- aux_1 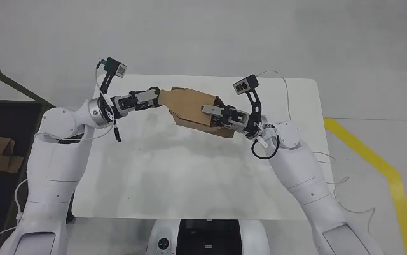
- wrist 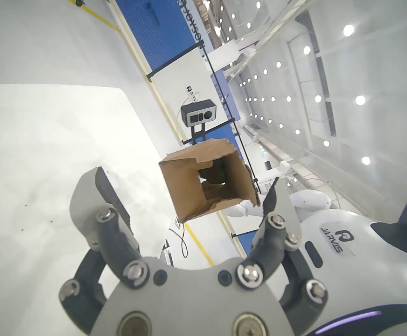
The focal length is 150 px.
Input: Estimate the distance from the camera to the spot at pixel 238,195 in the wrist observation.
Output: Approximately 19.2 cm.
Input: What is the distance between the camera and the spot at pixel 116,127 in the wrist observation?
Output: Approximately 54.5 cm.
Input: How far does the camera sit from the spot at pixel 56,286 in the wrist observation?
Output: Approximately 23.4 cm.
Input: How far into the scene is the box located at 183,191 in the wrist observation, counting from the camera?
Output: Approximately 17.9 cm.
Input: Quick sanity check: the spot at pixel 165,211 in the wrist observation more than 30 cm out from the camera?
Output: Yep.
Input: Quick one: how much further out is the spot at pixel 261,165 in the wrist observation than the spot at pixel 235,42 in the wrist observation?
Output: Approximately 166.7 cm.
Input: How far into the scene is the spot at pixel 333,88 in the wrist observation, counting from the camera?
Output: Approximately 380.5 cm.
